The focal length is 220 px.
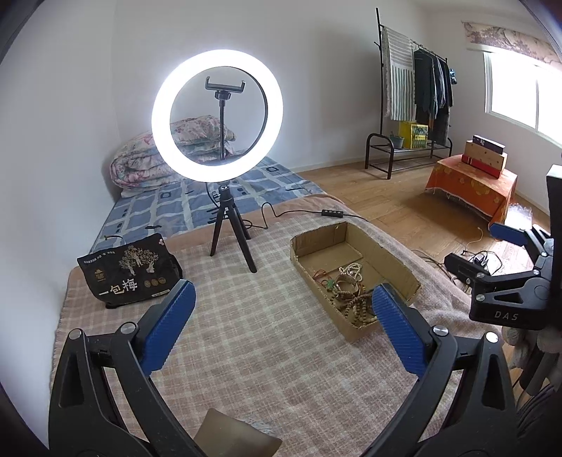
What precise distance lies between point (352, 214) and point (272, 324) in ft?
1.424

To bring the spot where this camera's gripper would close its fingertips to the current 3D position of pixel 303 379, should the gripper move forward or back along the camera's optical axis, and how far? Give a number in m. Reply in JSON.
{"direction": "forward", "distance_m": 0.139}

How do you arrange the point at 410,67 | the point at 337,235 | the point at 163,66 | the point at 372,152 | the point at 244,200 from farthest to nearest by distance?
1. the point at 372,152
2. the point at 410,67
3. the point at 163,66
4. the point at 244,200
5. the point at 337,235

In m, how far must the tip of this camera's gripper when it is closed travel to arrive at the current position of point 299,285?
0.330

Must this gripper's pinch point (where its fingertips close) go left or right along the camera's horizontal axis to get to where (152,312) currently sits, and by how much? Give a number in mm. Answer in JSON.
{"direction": "left", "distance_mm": 57}

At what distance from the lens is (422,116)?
1.844 metres

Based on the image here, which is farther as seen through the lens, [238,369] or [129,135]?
[129,135]

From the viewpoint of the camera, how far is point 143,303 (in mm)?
396

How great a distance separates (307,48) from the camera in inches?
56.03

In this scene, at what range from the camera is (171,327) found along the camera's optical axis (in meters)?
0.081

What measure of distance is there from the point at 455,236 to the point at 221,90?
4.566 feet

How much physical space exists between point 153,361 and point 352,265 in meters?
0.455

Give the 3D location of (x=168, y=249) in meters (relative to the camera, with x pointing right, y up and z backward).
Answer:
(-0.330, -0.081, -0.565)

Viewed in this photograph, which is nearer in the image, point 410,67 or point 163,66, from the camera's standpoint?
point 163,66

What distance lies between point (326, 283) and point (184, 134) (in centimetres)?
101.8

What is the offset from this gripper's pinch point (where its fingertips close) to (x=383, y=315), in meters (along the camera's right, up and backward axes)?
(0.052, -0.013, 0.036)

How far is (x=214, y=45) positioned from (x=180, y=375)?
184.1cm

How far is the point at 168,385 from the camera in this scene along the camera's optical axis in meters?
0.246

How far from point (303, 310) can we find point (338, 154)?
1976 millimetres

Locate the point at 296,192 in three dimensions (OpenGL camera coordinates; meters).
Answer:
(0.061, 0.119, -0.872)

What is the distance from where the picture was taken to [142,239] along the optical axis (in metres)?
0.362

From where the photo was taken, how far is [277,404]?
234 millimetres

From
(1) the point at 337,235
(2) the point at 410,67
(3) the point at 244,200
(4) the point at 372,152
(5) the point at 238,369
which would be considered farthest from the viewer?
(4) the point at 372,152

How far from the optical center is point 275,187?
3.067 feet

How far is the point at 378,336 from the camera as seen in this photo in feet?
1.037

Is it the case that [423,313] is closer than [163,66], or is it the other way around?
[423,313]

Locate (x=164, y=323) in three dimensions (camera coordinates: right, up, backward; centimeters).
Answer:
(-5.0, -4.4, -7.6)
